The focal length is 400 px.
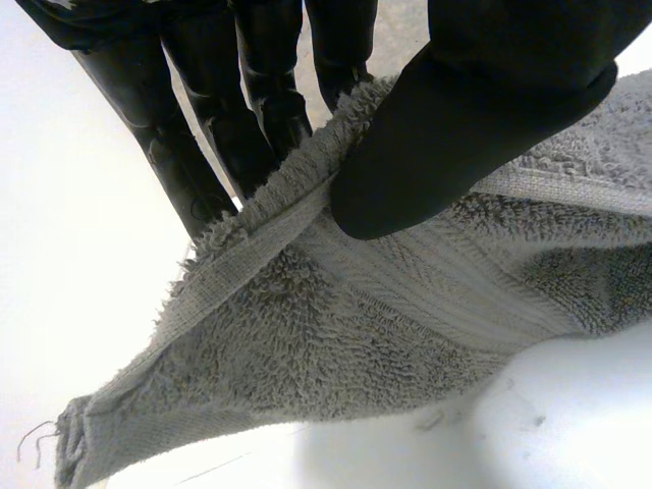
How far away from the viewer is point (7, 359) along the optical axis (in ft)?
1.61

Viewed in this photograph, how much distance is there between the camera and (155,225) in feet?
1.98

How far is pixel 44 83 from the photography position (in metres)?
0.59

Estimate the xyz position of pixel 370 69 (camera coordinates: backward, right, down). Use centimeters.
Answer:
(-66.6, 7.2, -29.8)

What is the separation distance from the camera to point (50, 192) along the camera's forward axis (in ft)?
1.89

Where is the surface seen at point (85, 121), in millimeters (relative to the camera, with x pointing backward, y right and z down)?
(-617, -376, -197)

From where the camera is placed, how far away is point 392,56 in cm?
66.3

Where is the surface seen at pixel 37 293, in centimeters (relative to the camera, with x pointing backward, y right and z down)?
(-52.0, -38.0, 6.0)

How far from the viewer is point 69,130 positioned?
0.61 meters

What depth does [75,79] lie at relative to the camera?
611mm

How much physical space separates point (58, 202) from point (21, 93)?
0.551ft

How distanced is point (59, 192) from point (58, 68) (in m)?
0.19

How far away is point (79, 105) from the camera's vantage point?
0.61m

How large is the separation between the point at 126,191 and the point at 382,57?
46.4 centimetres

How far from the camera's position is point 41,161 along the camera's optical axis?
0.59m
